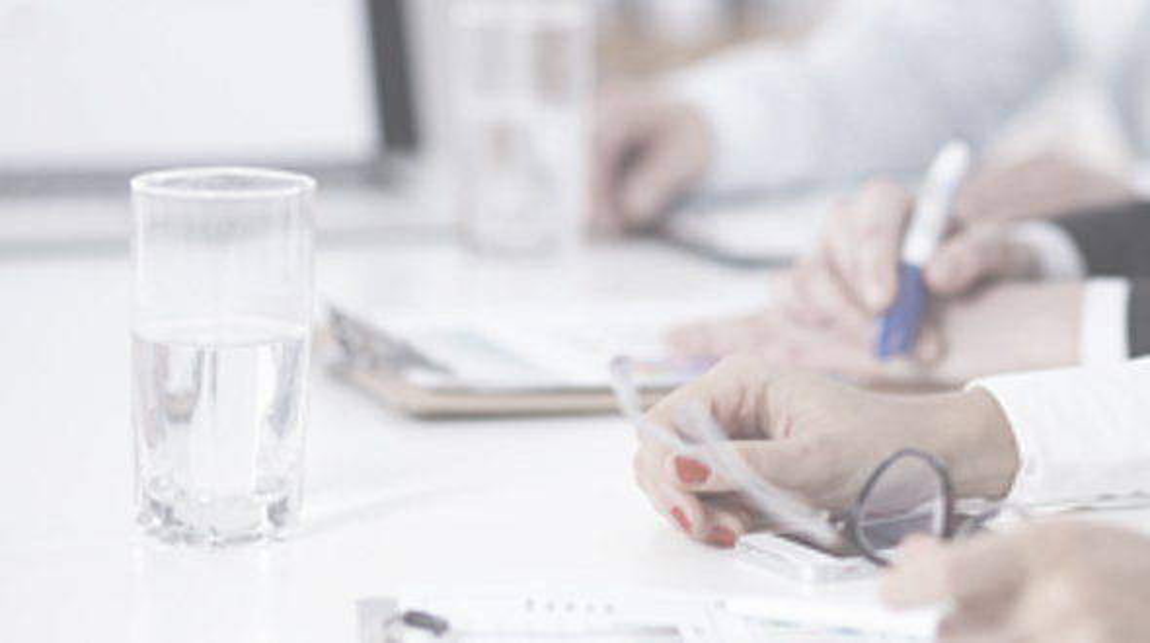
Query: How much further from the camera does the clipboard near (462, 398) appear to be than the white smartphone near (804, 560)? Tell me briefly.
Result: The clipboard near (462, 398) is 7.5 inches farther back.
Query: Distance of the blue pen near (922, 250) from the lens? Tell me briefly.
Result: Somewhere near 46.5 inches.
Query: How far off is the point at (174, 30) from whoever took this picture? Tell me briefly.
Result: Close to 61.1 inches.
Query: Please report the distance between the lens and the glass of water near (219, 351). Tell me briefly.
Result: Estimated at 35.7 inches.
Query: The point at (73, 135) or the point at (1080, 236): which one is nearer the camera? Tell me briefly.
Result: Going with the point at (1080, 236).
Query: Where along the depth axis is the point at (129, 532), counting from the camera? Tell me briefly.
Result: It's roughly 36.4 inches from the lens.
